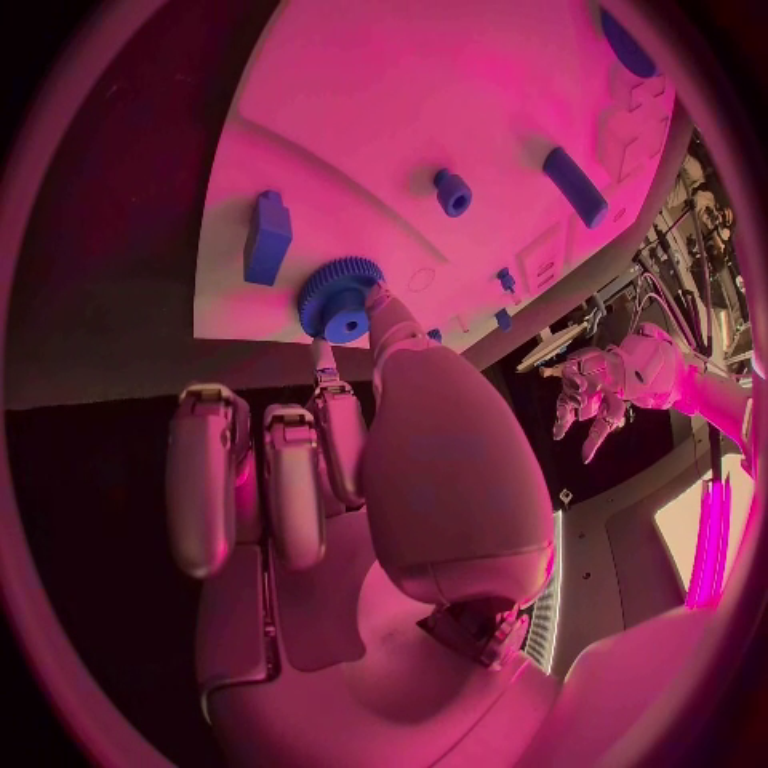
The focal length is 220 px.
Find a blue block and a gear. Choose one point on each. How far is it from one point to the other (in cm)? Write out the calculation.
Blue block: pixel (268, 236), depth: about 6.0 cm
Gear: pixel (340, 300), depth: about 11.7 cm
Offset across the image: about 1.5 cm
Depth offset = 11.7 - 6.0 = 5.7 cm
Total distance = sqrt(offset across the image^2 + depth offset^2) = sqrt(1.5^2 + 5.7^2) = 5.9 cm
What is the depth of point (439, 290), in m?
0.178
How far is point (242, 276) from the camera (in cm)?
9.3
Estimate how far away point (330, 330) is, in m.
0.127
